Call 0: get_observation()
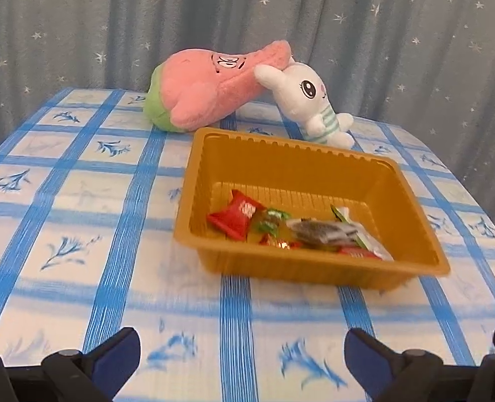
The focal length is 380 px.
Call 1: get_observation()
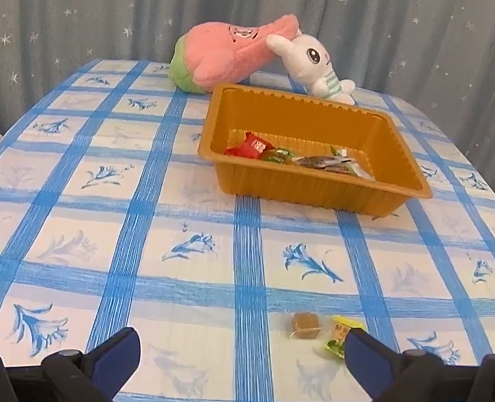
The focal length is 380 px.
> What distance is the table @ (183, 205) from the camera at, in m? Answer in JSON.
{"value_m": 0.408}
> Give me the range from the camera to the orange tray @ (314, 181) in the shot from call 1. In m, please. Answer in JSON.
{"value_m": 0.406}
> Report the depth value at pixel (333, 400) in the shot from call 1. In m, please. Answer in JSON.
{"value_m": 0.248}
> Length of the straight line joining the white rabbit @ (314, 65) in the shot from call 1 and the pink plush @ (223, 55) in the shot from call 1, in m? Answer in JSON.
{"value_m": 0.153}
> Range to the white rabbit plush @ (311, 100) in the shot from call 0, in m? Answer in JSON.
{"value_m": 0.547}
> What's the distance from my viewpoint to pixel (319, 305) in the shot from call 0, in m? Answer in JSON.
{"value_m": 0.351}
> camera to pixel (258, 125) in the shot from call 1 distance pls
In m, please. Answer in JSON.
{"value_m": 0.557}
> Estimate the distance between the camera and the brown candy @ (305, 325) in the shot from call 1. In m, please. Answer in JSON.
{"value_m": 0.293}
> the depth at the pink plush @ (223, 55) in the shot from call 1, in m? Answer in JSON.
{"value_m": 0.603}
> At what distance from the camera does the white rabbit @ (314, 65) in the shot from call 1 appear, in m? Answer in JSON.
{"value_m": 0.609}
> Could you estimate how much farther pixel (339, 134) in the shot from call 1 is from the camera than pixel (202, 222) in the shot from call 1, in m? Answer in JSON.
{"value_m": 0.169}
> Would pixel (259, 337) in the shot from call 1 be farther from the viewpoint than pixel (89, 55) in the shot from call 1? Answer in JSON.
{"value": false}
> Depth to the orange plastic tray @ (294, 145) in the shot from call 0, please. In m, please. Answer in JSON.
{"value_m": 0.472}
